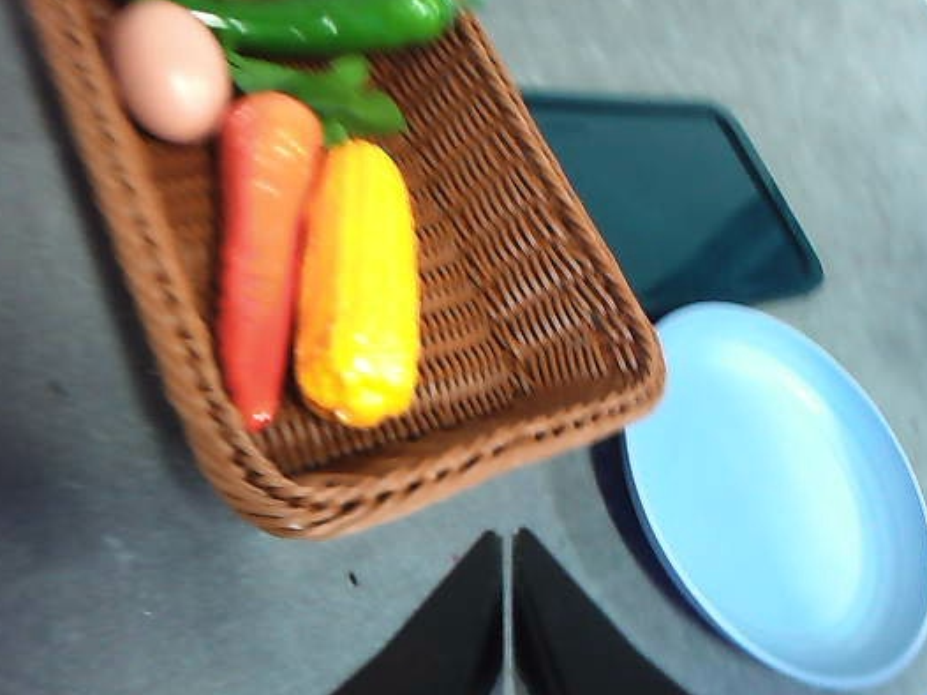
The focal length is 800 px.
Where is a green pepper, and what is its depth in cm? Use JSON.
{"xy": [399, 9], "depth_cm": 37.7}
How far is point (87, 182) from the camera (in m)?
0.327
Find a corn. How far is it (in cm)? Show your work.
Position in the image: (360, 291)
Edges: (302, 279), (418, 287)
Size in the image = √((418 − 302)² + (287 − 279)²) = 116 px
Actual size ≈ 4.4 cm
Depth = focal length × actual size ÷ size in the image = 800 × 4.4 ÷ 116 = 30.3 cm
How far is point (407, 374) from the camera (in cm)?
29.0
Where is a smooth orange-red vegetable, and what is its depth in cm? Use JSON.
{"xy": [270, 136], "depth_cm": 31.6}
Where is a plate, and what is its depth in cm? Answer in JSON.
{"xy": [783, 515], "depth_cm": 42.5}
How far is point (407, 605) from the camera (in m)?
0.306
